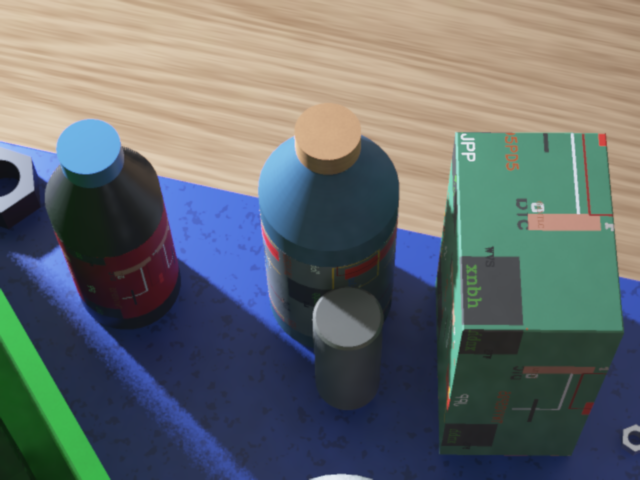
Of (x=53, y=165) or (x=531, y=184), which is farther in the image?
(x=53, y=165)

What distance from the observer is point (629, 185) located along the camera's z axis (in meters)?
1.526

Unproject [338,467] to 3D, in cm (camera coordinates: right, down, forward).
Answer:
(1.0, 11.8, 73.7)

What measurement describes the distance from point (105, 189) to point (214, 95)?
92.8 centimetres

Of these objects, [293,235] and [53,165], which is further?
[53,165]

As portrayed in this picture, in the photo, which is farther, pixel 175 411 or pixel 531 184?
pixel 175 411

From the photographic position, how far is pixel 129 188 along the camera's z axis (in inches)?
26.71

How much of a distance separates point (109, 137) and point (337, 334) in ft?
0.471

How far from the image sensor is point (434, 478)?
73.4 centimetres

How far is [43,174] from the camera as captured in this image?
0.822m

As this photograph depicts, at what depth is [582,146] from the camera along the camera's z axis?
64.0 cm

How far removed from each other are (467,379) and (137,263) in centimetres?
18.0

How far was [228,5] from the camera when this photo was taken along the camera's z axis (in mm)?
1645

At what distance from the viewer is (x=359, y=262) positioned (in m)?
0.681

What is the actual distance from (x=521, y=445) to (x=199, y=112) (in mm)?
919

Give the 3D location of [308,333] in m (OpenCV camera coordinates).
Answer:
(-0.006, 0.050, 0.753)

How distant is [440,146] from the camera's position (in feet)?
5.091
